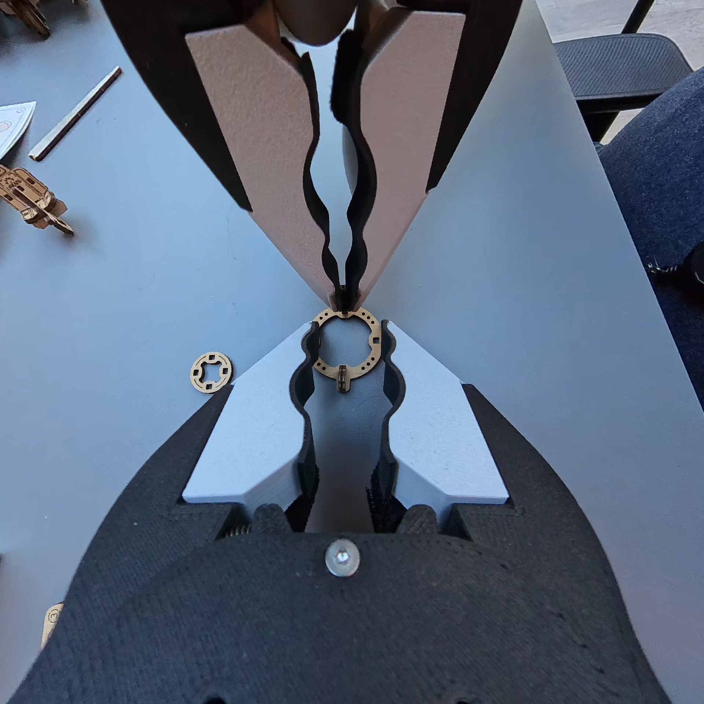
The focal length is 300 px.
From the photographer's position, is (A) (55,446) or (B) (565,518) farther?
(A) (55,446)

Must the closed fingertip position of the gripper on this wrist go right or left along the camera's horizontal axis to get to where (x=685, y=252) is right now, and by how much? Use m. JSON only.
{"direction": "right", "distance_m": 0.176}

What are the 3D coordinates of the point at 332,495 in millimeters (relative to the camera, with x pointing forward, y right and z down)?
(135, -9, 66)

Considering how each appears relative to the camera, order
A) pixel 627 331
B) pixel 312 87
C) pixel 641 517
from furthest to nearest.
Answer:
pixel 627 331, pixel 641 517, pixel 312 87

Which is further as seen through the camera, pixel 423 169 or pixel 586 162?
pixel 586 162

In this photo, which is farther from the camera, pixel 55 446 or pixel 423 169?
pixel 55 446

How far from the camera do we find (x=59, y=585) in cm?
13.2

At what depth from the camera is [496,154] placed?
18.3cm

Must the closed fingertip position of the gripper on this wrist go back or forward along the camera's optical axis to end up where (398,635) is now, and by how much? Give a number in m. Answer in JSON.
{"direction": "back", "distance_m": 0.111}

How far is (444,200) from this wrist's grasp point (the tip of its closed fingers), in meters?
0.097

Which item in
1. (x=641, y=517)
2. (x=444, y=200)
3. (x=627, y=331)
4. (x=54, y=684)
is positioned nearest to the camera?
(x=54, y=684)

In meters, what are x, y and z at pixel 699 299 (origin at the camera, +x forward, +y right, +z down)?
(0.153, 0.180, -0.027)

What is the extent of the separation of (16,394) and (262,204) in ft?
0.588

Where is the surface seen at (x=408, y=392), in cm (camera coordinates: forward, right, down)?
(9.1, 1.7, 1.2)

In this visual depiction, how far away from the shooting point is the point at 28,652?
4.94 inches

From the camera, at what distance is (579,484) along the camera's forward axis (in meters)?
0.130

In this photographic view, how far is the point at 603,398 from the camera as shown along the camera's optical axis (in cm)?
14.0

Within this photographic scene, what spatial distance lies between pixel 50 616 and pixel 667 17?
7.522ft

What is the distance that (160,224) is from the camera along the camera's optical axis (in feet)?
0.606

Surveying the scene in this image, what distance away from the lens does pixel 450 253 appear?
0.166 meters

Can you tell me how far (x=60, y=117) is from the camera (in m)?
0.218

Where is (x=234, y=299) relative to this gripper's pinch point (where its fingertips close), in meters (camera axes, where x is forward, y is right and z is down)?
(0.014, -0.066, -0.015)

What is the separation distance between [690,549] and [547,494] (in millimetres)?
123

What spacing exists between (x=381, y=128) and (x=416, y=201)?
2.6 cm

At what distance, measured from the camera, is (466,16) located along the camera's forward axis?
0.068m

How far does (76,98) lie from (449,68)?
300mm

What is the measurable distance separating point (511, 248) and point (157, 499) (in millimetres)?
188
